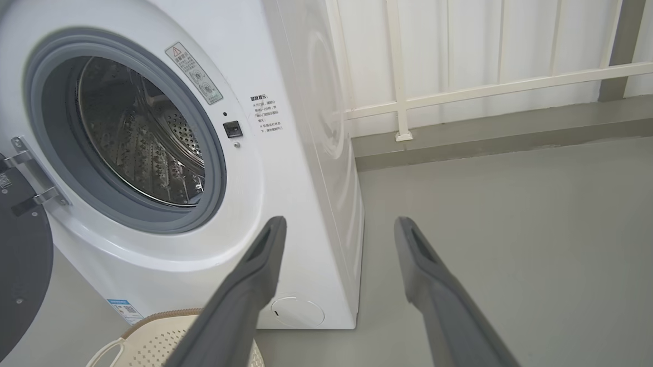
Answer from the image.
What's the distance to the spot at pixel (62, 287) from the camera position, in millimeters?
899mm.
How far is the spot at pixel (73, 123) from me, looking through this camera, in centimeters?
46.2cm.
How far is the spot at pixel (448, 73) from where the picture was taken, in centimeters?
102.8cm.
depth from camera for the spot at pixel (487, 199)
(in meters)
0.828m.
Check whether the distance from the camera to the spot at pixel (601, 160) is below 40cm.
No.
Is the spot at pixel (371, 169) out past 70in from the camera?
No.
